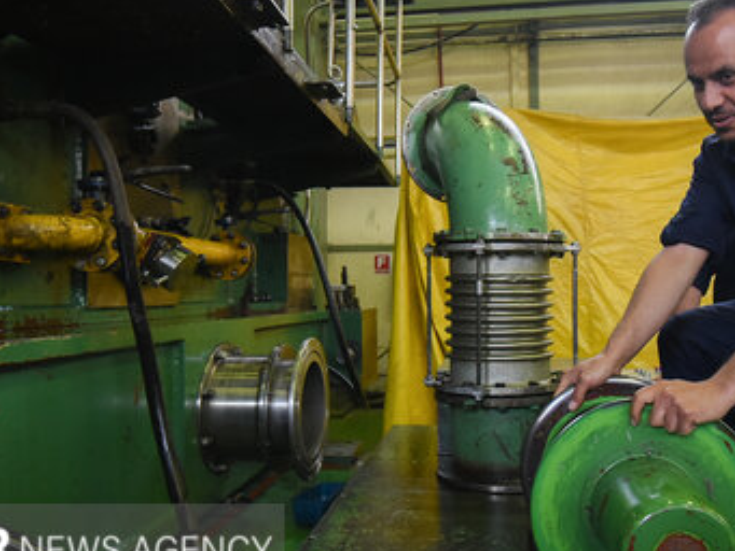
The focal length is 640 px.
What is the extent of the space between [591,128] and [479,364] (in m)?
2.38

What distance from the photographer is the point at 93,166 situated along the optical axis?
5.84 ft

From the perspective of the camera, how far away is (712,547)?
2.39ft

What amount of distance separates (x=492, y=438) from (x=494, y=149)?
0.76 metres

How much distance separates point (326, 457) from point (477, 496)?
1440mm

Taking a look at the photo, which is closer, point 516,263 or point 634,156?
point 516,263

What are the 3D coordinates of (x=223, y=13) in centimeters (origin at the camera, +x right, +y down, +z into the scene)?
(-27, -50, 132)

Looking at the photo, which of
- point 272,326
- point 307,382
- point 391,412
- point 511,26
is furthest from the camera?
point 511,26

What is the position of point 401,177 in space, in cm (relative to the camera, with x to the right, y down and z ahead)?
(21, -53, 353)

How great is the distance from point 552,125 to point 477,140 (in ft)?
6.84

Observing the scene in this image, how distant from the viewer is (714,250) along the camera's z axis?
1442 mm

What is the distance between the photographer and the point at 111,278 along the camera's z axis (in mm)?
1824

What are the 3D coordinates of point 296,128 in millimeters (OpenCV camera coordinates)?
(-217, -480, 2184)

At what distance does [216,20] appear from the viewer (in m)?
1.36

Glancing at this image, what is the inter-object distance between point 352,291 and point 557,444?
3.66 meters

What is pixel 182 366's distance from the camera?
73.3 inches

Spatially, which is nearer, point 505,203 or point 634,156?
point 505,203

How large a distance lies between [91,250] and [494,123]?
103 centimetres

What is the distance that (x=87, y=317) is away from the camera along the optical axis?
5.63 feet

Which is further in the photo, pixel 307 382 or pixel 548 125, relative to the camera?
pixel 548 125

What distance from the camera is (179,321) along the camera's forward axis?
86.4 inches

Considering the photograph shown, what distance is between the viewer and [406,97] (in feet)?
18.6

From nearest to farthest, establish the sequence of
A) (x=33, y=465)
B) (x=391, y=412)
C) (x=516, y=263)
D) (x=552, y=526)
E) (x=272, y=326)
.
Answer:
(x=552, y=526) → (x=33, y=465) → (x=516, y=263) → (x=272, y=326) → (x=391, y=412)
